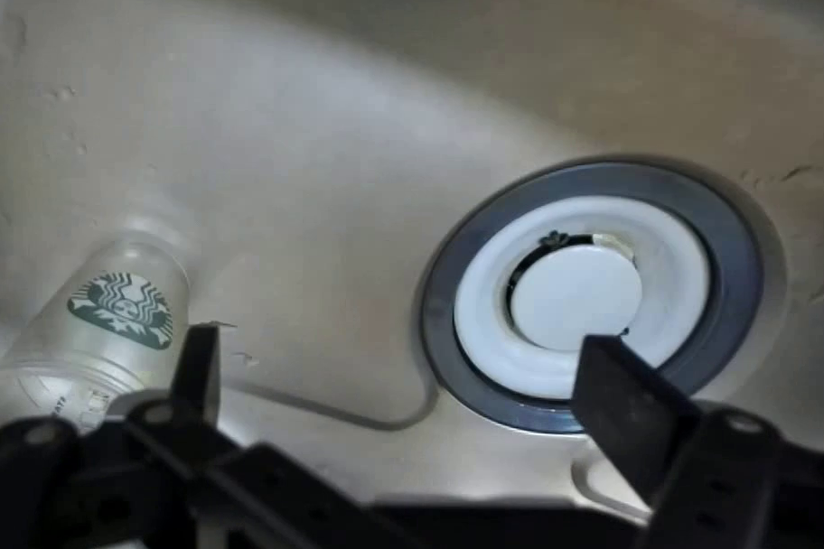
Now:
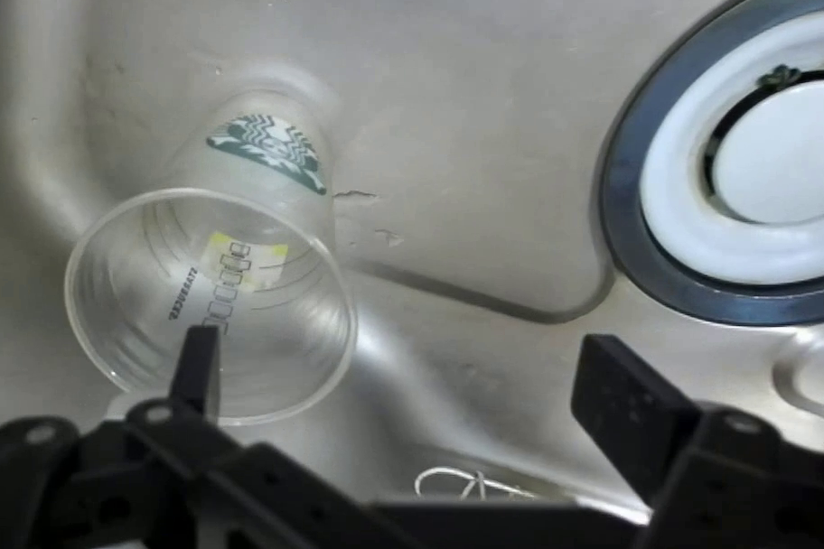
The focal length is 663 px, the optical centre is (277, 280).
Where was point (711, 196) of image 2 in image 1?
[513, 327]
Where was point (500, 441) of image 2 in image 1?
hidden
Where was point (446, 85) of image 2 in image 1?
[286, 241]
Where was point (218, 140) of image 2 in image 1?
[77, 303]
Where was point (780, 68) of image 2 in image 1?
[553, 233]
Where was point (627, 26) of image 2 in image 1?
[425, 204]
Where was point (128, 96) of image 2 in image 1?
[14, 239]
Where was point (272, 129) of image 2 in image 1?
[127, 289]
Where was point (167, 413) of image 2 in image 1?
on the gripper
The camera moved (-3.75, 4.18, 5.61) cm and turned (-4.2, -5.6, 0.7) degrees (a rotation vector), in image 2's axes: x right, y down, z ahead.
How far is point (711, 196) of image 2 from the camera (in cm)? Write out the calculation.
Same point in image 1: (513, 327)
Lens distortion: small
With the camera's turn undone = (513, 327) rotated by (4.2, 5.6, -0.7) degrees = (589, 276)
Parallax in x = 589 - 711 = -122 px
Pixels from centre = 589 - 277 = 312 px
Depth = (focal length × move right - pixels from centre × move ahead) / parallax = (663 × (-3.75) - 312 × 5.61) / (-122) = (-2486.25 - 1750.32) / (-122) = -4236.57 / (-122) = 34.7 cm
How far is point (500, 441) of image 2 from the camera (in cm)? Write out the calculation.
Same point in image 1: hidden, so can't triangulate
Estimated depth ≈ 42.2 cm
